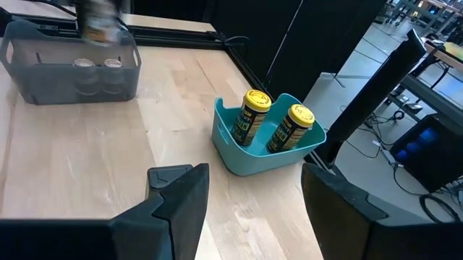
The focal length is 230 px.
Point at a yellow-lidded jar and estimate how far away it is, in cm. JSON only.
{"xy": [256, 105], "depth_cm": 39.6}
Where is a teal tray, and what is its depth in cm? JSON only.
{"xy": [249, 159], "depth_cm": 37.2}
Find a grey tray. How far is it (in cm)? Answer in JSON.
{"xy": [39, 55], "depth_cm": 44.6}
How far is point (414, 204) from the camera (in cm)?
181.4
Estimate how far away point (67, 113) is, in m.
0.402
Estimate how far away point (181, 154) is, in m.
0.415
